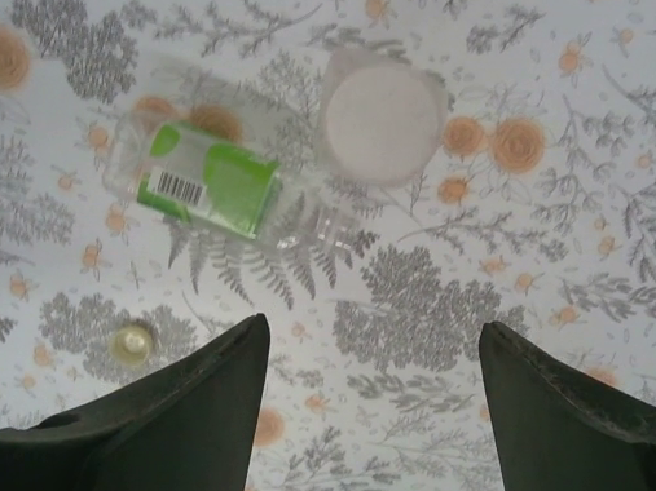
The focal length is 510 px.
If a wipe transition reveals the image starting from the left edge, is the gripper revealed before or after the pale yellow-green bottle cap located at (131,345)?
after

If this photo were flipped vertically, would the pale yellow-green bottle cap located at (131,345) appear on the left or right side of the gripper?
left

